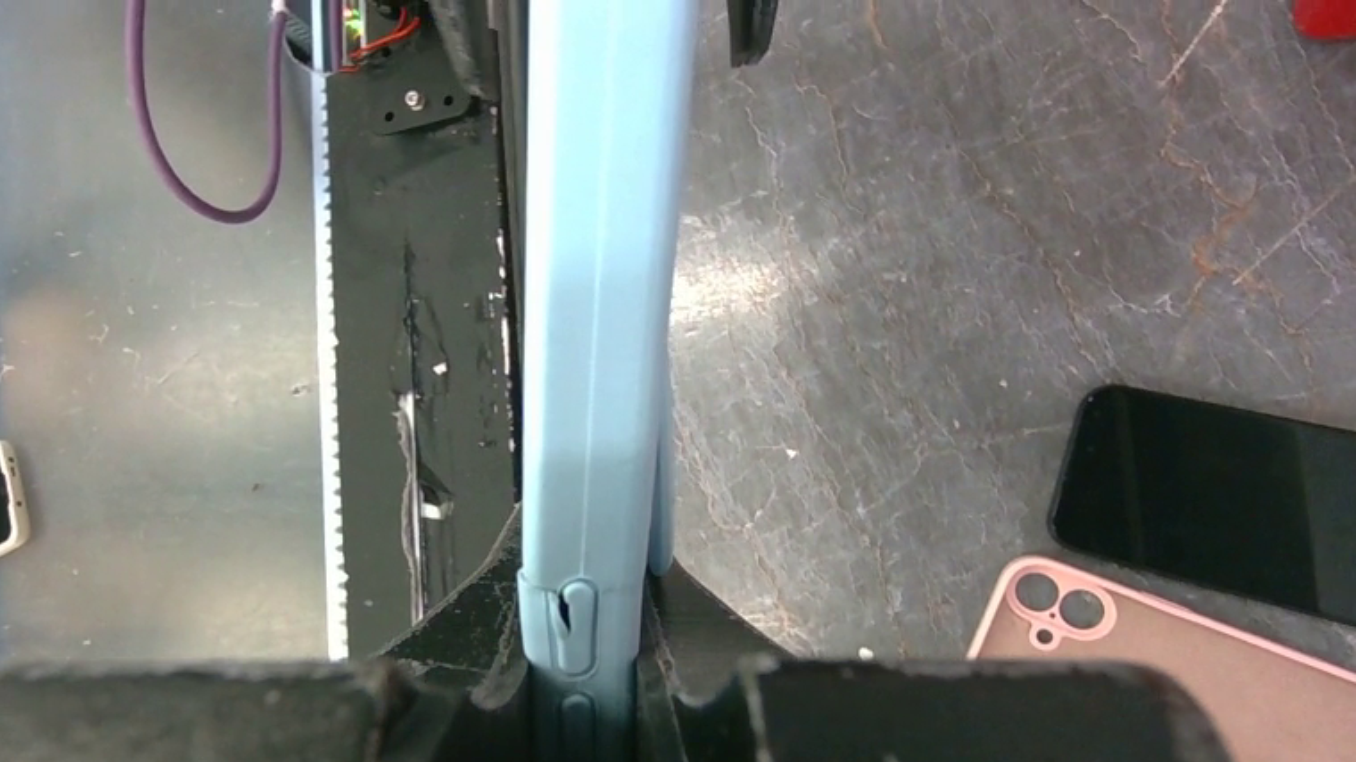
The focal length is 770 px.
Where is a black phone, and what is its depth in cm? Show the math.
Location: (1207, 489)
Edge pixels: (1198, 584), (1242, 409)
Apparent size = sqrt((1242 - 1198)^2 + (584 - 409)^2) = 180 px
Actual size ≈ 7.1 cm
Distance = focal length * actual size / apparent size = 770 * 7.1 / 180 = 30.4 cm
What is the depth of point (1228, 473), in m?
0.301
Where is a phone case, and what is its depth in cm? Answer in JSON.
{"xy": [1274, 695], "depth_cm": 29.6}
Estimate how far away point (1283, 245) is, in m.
0.305
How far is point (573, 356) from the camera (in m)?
0.062
